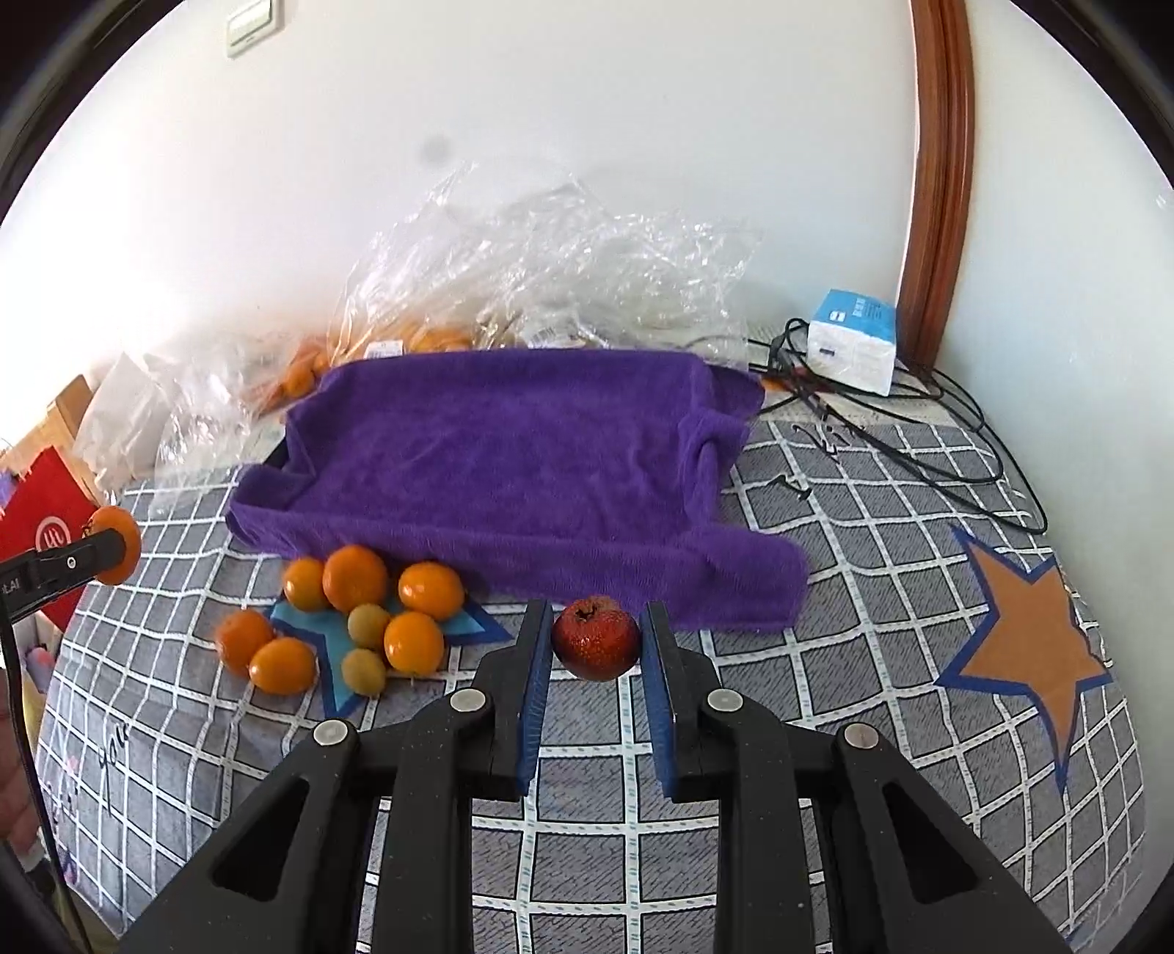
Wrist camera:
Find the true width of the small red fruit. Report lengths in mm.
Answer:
About 22 millimetres.
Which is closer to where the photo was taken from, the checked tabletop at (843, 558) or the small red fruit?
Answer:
The small red fruit is the nearer one.
